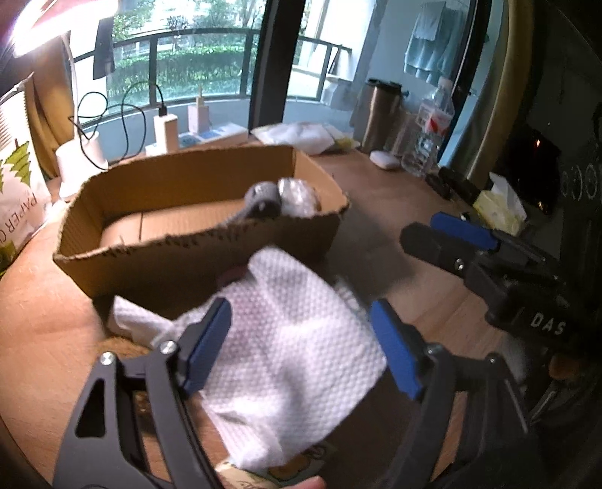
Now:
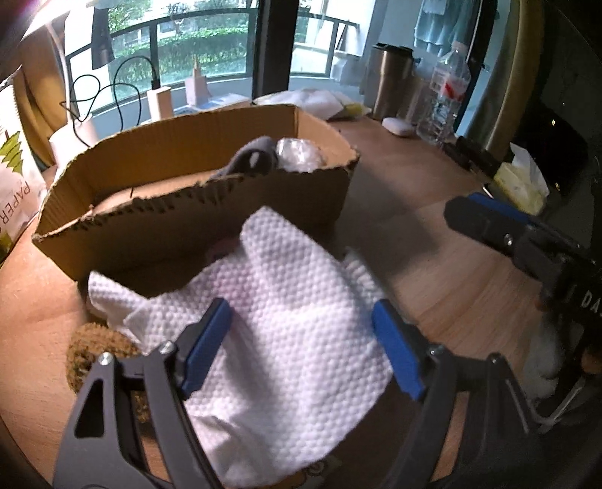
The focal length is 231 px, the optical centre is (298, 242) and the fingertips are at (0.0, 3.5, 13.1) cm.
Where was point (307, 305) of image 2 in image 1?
[307, 319]
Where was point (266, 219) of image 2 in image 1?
[270, 253]
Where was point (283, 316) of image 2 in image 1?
[289, 330]
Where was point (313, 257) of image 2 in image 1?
[309, 280]
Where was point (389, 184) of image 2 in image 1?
[375, 217]
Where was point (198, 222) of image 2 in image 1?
[214, 254]
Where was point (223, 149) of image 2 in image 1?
[228, 183]
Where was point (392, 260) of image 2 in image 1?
[376, 286]
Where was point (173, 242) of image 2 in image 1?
[190, 269]
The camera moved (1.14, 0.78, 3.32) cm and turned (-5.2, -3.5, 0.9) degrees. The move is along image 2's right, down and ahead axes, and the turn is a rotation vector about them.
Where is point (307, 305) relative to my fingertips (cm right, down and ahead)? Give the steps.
Match in image 1: (307, 319)
Lens distortion: small
Without the rotation = (307, 319) rotated by (5.2, 3.5, -0.9) degrees = (322, 296)
Shift in x = 322 - 307 = 15 px
Pixels from centre = 322 - 298 = 24 px
Depth = (focal length * move right - pixels from centre * move ahead) / shift = (231 * 1.14 - 24 * 3.32) / 15 = (263.34 - 79.68) / 15 = 183.66 / 15 = 12.2 cm
Right of the camera = (x - centre x) * depth / focal length = (307 - 298) * 12.2 / 231 = 0.5 cm
Down from the camera = (y - centre y) * depth / focal length = (305 - 242) * 12.2 / 231 = 3.3 cm
From the fingertips = (right, down, depth) - fingertips = (0.5, 3.3, 12.2) - (0.0, 3.5, 13.1) = (0.5, -0.2, -0.9) cm
Between the fingers? yes
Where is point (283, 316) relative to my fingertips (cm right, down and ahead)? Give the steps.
Match in image 1: (289, 330)
Lens distortion: small
Without the rotation = (289, 330) rotated by (5.2, 3.5, -0.9) degrees = (304, 307)
Shift in x = 304 - 283 = 21 px
Pixels from centre = 304 - 298 = 6 px
Depth = (focal length * move right - pixels from centre * move ahead) / shift = (231 * 1.14 - 6 * 3.32) / 21 = (263.34 - 19.92) / 21 = 243.42 / 21 = 11.6 cm
Right of the camera = (x - centre x) * depth / focal length = (283 - 298) * 11.6 / 231 = -0.8 cm
Down from the camera = (y - centre y) * depth / focal length = (316 - 242) * 11.6 / 231 = 3.7 cm
From the fingertips = (right, down, depth) - fingertips = (-0.8, 3.7, 11.6) - (0.0, 3.5, 13.1) = (-0.8, 0.2, -1.5) cm
Between the fingers? yes
